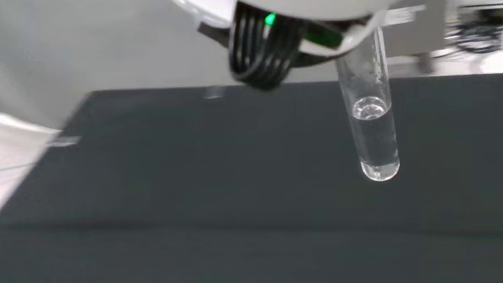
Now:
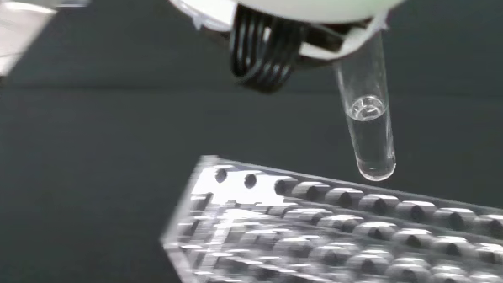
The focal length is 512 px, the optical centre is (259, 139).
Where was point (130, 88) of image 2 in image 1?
[118, 225]
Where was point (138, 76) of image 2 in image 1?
[125, 213]
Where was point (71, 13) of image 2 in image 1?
[62, 150]
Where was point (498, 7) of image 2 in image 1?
[450, 145]
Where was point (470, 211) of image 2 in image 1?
out of view
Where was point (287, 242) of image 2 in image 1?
out of view
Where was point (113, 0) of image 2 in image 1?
[105, 138]
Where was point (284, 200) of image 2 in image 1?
out of view
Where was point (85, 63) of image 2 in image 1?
[76, 201]
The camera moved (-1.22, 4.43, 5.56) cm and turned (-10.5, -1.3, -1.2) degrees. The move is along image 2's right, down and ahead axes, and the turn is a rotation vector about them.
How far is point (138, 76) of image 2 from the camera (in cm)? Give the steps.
Match in image 1: (125, 213)
Lens distortion: small
With the camera's turn undone = (125, 213) rotated by (10.5, 1.3, 1.2) degrees = (138, 116)
Shift in y = 116 − 76 = 40 px
Pixels from centre = 116 − 139 = -23 px
Depth = (focal length × move down − pixels from centre × move ahead) / shift = (512 × 4.43 − (-23) × 5.56) / 40 = (2268.16 − (-127.88)) / 40 = 2396.04 / 40 = 59.9 cm
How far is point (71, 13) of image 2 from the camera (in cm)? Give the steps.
Match in image 1: (62, 150)
Lens distortion: small
With the camera's turn undone = (62, 150) rotated by (10.5, 1.3, 1.2) degrees = (73, 52)
Shift in y = 52 − 13 = 39 px
Pixels from centre = 52 − 139 = -87 px
Depth = (focal length × move down − pixels from centre × move ahead) / shift = (512 × 4.43 − (-87) × 5.56) / 39 = (2268.16 − (-483.72)) / 39 = 2751.88 / 39 = 70.6 cm
